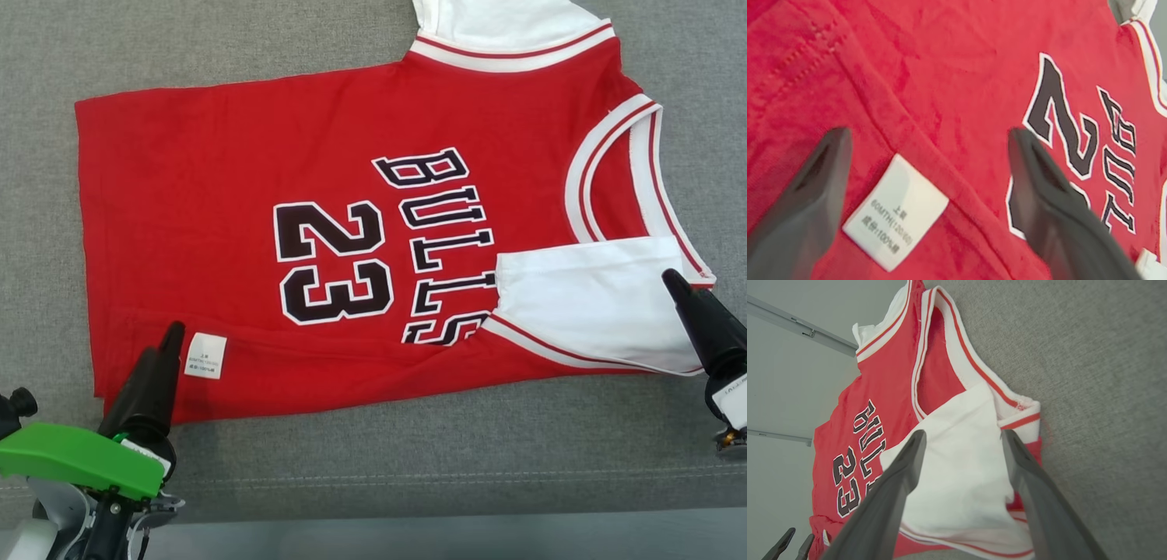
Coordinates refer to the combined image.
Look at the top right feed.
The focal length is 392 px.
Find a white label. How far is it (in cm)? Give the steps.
Location: (895, 224)
Endpoints: (865, 252), (924, 177)
Size in pixels = sqrt((924 - 865)^2 + (252 - 177)^2) = 95 px
Physical size ≈ 3.0 cm
Distance from the camera = focal length * physical size / size in pixels = 392 * 3.0 / 95 = 12.4 cm
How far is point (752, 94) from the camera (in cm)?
9.4
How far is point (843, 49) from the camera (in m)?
0.107
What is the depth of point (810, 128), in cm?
10.6
